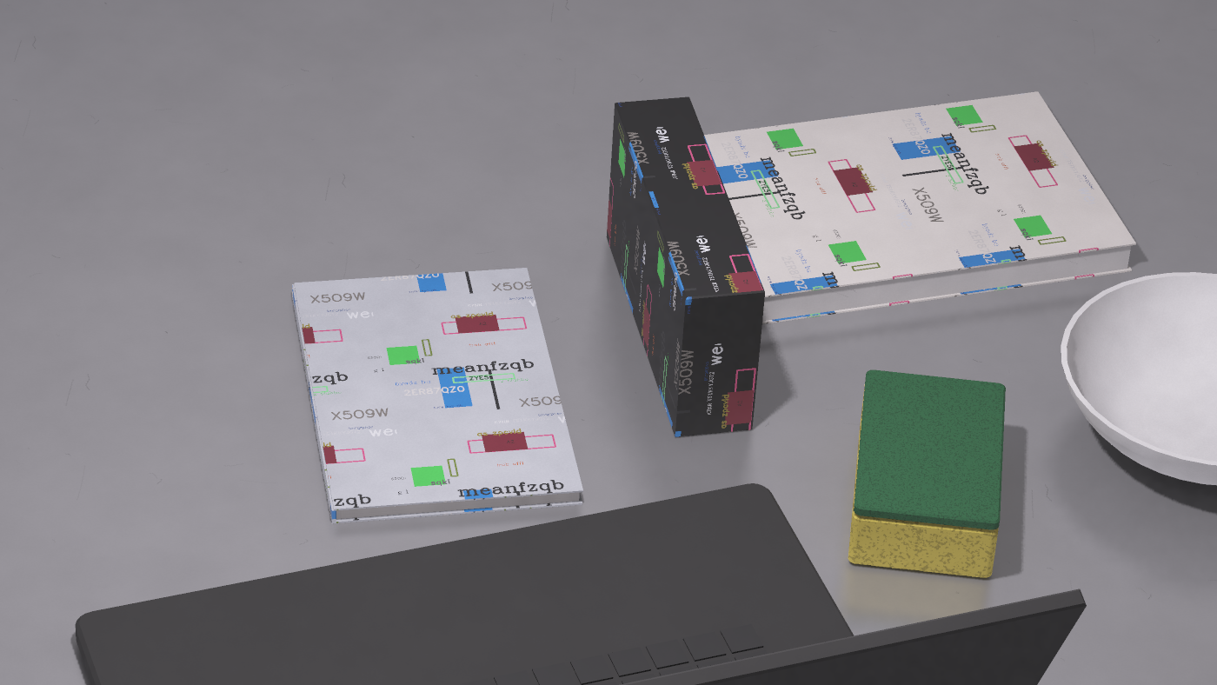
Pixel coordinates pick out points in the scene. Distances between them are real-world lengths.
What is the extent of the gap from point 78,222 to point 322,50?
21.2 cm

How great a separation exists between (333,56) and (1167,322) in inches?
20.35

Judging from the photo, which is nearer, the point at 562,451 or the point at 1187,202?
the point at 562,451

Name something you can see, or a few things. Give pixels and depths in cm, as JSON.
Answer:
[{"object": "book", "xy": [916, 206], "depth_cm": 212.3}]

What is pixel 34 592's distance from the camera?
6.145ft

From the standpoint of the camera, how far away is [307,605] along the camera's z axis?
1.858 m

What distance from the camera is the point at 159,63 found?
2.227 metres

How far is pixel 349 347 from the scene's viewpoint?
79.44 inches

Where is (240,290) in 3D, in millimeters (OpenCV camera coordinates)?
(-196, -28, 2066)

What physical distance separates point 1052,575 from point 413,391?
34.0 centimetres

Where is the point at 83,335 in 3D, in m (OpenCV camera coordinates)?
(-0.274, -0.003, 2.029)

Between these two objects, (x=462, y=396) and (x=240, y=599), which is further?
(x=462, y=396)

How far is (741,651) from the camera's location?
6.059 feet

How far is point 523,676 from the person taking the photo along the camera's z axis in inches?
71.84

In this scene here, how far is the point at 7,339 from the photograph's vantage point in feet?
6.640

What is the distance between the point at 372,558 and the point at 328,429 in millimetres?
103

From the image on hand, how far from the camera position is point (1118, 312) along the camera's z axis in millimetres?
2038

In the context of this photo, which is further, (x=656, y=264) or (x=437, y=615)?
(x=656, y=264)
